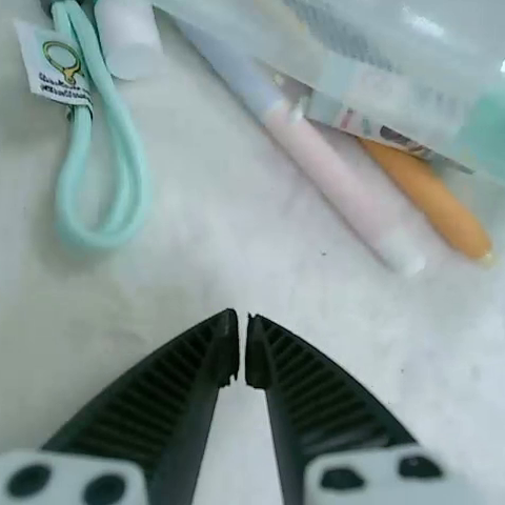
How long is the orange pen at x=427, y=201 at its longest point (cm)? 5.3 cm.
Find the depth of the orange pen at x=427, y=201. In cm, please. 15.9 cm.
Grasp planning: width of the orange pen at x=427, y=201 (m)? 0.012 m.
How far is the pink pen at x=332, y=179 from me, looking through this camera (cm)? 15.5 cm.
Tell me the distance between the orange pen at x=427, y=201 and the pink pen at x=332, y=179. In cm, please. 3.3 cm.
